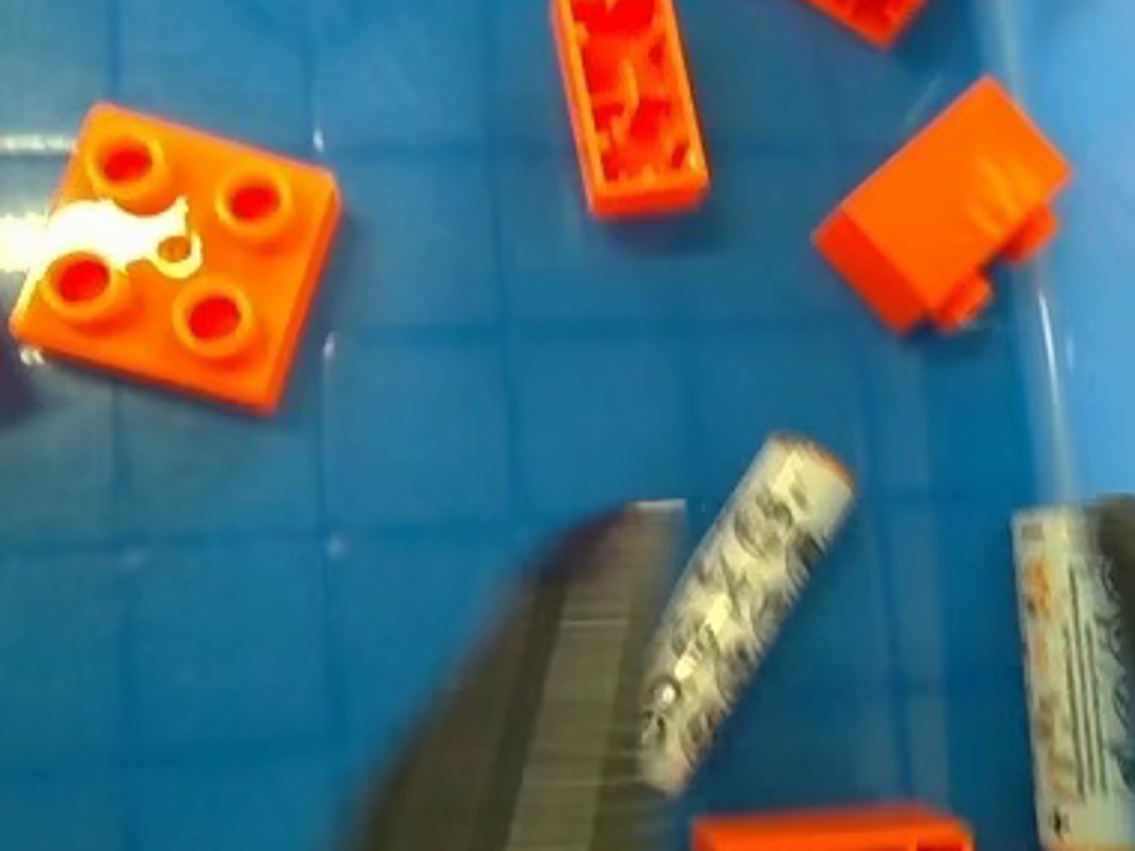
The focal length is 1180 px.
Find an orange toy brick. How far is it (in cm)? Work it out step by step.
Location: (180, 273)
Edges: (52, 219), (309, 298)
Span in pixels = √((309 - 52)² + (298 - 219)²) = 269 px
Physical span ≈ 3.2 cm
Distance = focal length · physical span / span in pixels = 1180 · 3.2 / 269 = 14.0 cm
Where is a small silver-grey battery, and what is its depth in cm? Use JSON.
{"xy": [1067, 613], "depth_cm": 16.8}
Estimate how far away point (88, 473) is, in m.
0.149
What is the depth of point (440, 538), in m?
0.158
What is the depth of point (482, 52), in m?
0.172
